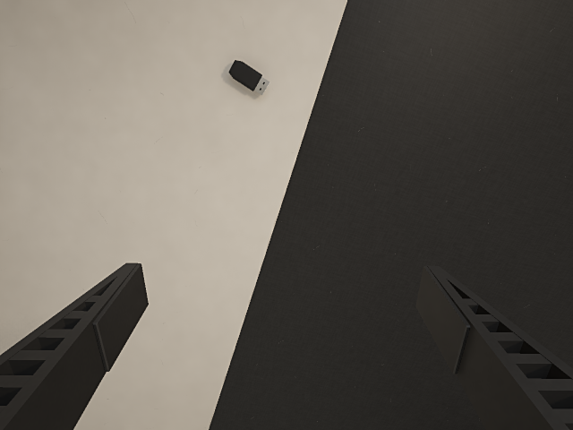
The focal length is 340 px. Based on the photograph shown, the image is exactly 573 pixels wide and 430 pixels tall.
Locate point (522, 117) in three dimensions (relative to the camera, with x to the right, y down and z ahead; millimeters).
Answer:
(641, -264, 930)

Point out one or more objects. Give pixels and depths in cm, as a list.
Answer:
- plug [248,77]: 31.7 cm

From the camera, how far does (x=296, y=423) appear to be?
130.9 centimetres

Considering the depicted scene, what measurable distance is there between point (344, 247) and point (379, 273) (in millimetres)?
149

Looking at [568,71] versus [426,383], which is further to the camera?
[426,383]

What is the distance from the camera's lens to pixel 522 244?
3.487 feet

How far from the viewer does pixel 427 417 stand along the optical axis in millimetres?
1313

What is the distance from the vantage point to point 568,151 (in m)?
0.965

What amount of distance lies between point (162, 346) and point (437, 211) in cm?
86.2

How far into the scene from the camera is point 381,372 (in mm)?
1230

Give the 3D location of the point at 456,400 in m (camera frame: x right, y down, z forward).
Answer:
(0.637, 0.697, 1.285)

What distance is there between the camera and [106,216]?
0.370 m

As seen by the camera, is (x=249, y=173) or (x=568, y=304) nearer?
(x=249, y=173)

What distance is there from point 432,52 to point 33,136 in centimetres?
88.3

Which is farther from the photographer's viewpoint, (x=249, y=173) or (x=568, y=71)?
(x=568, y=71)

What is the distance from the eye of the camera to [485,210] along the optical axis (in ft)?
3.350

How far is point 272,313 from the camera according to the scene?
3.717 ft

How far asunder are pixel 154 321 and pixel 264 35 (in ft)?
1.122
